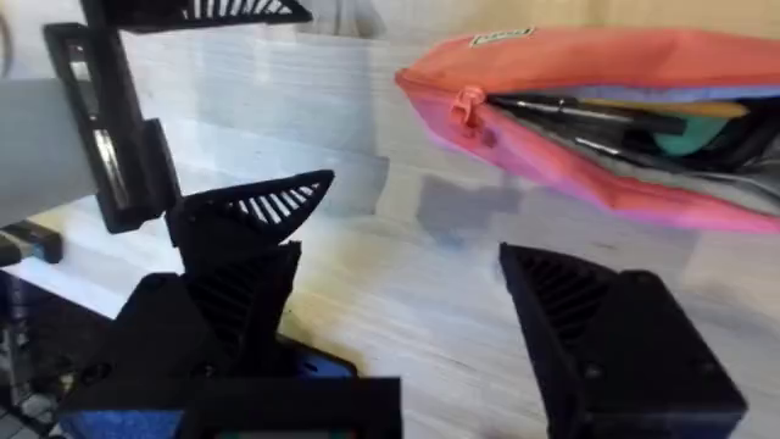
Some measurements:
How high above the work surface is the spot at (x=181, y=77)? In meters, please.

0.000 m

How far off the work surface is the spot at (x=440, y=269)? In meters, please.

0.000 m

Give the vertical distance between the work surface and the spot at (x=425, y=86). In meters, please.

0.086 m

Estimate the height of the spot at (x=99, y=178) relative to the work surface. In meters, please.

0.192 m

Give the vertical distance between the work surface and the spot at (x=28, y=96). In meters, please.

0.217 m

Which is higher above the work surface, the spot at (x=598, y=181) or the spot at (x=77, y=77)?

the spot at (x=77, y=77)

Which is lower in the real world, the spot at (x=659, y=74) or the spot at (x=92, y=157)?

the spot at (x=659, y=74)

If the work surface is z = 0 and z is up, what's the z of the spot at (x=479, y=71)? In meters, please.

0.089 m

